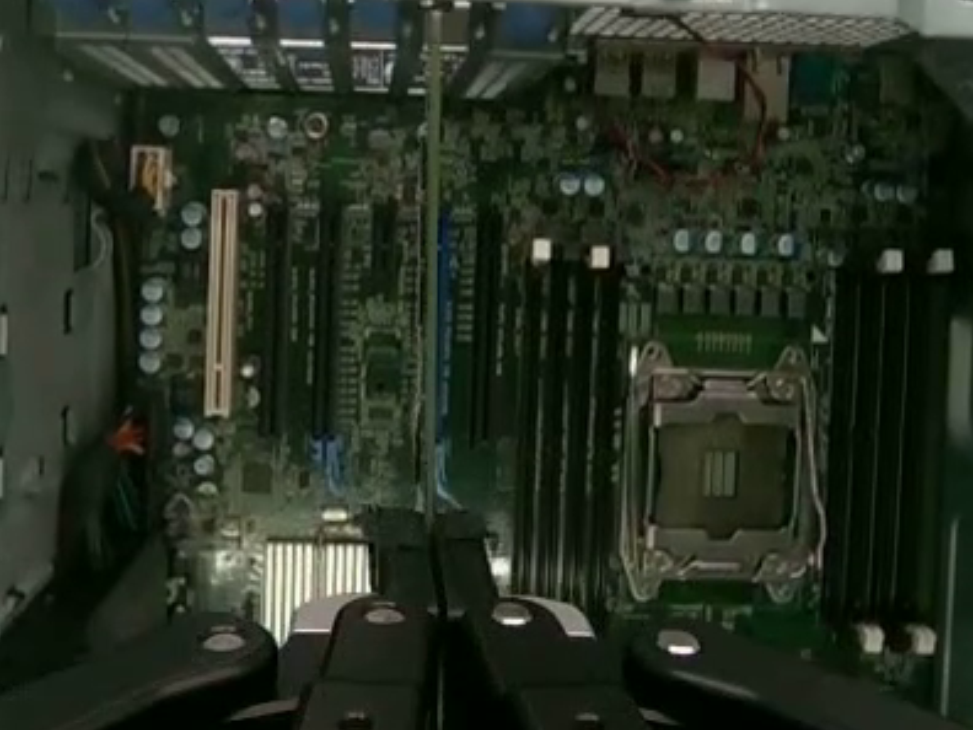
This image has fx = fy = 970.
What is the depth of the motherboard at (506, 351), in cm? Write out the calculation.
Actual size ≈ 31.2 cm
Edge pixels: (131, 337), (924, 368)
Apparent size = √((924 − 131)² + (368 − 337)²) = 794 px
Distance = focal length × actual size / apparent size = 970 × 31.2 / 794 = 38.1 cm
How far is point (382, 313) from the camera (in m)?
0.379
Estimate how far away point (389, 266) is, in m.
0.377
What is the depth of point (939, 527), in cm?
38.2
